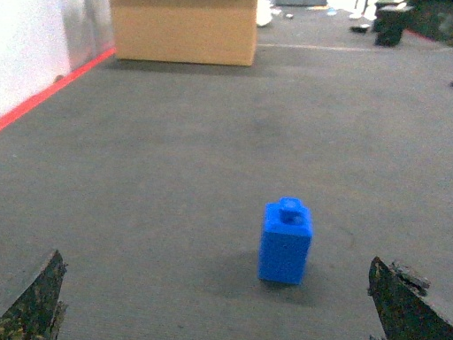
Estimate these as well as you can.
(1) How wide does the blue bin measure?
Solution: About 1.8 inches.
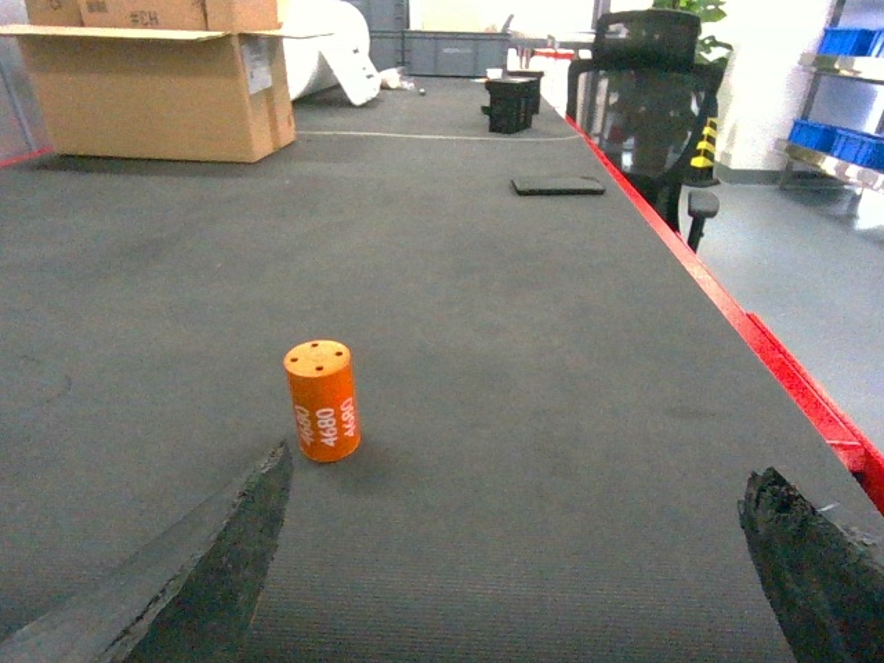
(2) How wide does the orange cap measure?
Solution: About 1.6 inches.
